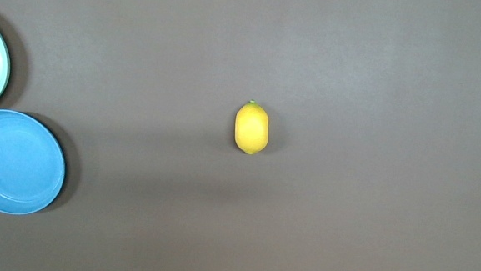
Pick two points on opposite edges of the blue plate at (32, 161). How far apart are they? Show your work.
True size ≈ 18.1 cm
Edges: (32, 117), (32, 212)
Size in pixels = 212 − 117 = 95 px
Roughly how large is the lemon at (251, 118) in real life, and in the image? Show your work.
True size ≈ 9.1 cm
Edges: (251, 100), (251, 153)
Size in pixels = 153 − 100 = 53 px
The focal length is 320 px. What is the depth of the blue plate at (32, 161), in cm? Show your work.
Distance = focal length × true size / size in pixels = 320 × 18.1 / 95 = 61.0 cm
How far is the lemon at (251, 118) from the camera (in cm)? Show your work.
Distance = focal length × true size / size in pixels = 320 × 9.1 / 53 = 54.9 cm
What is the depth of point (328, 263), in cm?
64.3
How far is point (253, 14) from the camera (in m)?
0.55
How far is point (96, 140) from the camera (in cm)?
60.3
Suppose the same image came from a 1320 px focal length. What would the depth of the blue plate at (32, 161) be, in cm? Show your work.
Distance = focal length × true size / size in pixels = 1320 × 18.1 / 95 = 251.5 cm
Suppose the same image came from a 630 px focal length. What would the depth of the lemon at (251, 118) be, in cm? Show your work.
Distance = focal length × true size / size in pixels = 630 × 9.1 / 53 = 108.2 cm
